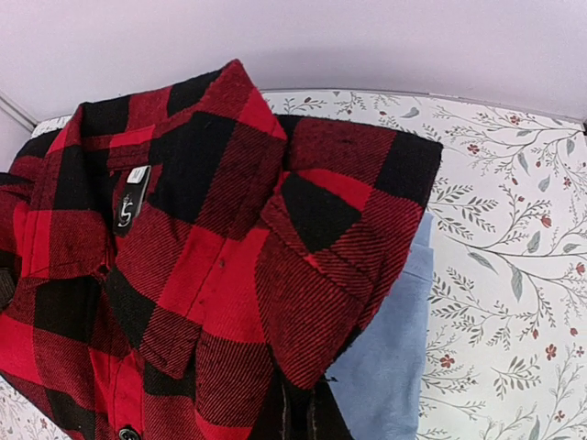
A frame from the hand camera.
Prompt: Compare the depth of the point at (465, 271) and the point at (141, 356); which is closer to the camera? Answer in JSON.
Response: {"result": "point at (141, 356)"}

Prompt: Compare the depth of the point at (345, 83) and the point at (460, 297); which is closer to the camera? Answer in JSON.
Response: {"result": "point at (460, 297)"}

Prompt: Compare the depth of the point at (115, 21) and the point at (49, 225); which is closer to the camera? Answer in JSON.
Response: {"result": "point at (49, 225)"}

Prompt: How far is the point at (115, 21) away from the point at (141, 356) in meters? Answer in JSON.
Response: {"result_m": 0.437}

